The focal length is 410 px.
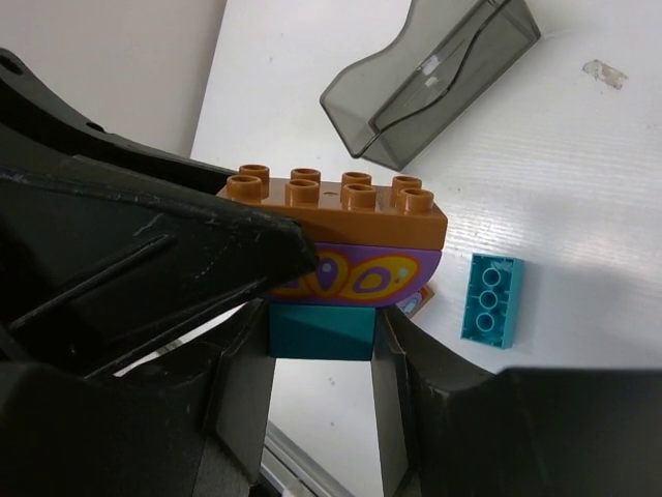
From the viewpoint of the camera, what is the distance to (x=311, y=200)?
0.112m

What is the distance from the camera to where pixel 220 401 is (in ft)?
0.249

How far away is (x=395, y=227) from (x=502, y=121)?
0.818ft

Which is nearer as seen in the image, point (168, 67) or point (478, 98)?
point (478, 98)

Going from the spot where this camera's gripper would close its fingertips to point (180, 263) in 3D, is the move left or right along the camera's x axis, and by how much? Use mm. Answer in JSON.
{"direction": "left", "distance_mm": 34}

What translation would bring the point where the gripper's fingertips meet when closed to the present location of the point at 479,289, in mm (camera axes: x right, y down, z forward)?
(107, 13, 146)

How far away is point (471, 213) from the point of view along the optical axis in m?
0.323

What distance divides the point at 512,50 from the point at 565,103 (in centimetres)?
5.6

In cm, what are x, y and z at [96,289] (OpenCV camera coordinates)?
(-6.4, 1.1, 10.5)

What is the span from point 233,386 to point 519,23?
305mm

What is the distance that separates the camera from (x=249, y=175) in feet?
0.383

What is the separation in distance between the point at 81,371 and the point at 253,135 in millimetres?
461

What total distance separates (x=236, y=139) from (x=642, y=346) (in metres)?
0.500

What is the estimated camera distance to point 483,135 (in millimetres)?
323

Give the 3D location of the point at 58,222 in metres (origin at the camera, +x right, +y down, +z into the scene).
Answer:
(-0.067, -0.006, 0.096)

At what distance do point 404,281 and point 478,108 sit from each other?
261mm

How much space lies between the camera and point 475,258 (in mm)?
296

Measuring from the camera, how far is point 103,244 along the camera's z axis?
9.9 centimetres

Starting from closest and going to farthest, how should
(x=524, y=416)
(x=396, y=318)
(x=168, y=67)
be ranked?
(x=524, y=416) < (x=396, y=318) < (x=168, y=67)

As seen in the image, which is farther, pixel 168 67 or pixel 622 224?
pixel 168 67

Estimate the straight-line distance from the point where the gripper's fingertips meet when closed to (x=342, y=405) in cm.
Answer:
27.2

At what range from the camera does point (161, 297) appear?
0.107 meters

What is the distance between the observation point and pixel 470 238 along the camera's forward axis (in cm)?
32.1

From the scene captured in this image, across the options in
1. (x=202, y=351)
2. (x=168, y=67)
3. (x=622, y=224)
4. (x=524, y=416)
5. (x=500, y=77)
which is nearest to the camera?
(x=524, y=416)

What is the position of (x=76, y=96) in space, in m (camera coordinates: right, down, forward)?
(-0.352, -0.198, 0.535)

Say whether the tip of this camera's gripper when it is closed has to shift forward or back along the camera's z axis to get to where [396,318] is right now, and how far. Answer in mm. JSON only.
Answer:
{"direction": "back", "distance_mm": 39}

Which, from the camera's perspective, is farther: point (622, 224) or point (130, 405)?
point (622, 224)
